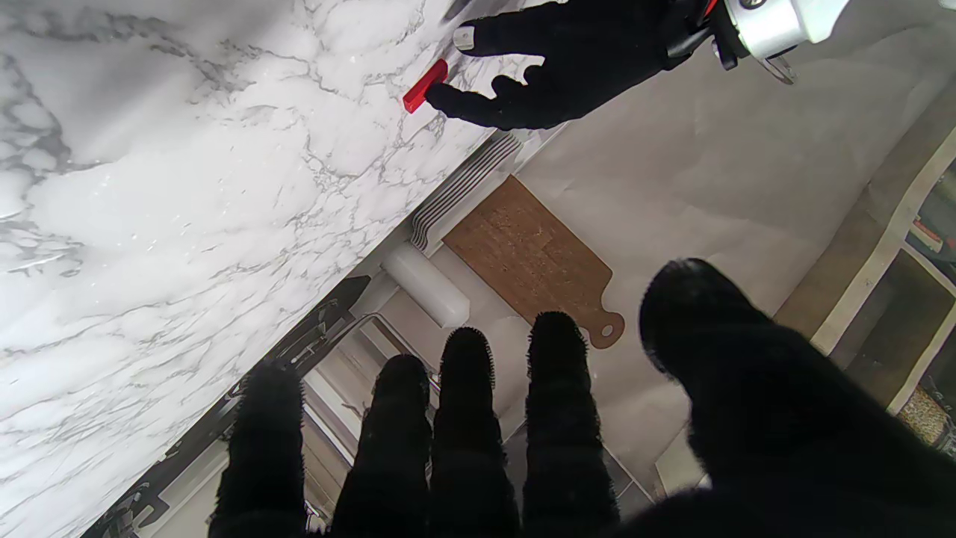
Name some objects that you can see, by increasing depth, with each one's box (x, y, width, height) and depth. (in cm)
1. white paper roll: [382, 242, 88, 86], 65.9 cm
2. wooden cutting board: [444, 176, 181, 173], 67.7 cm

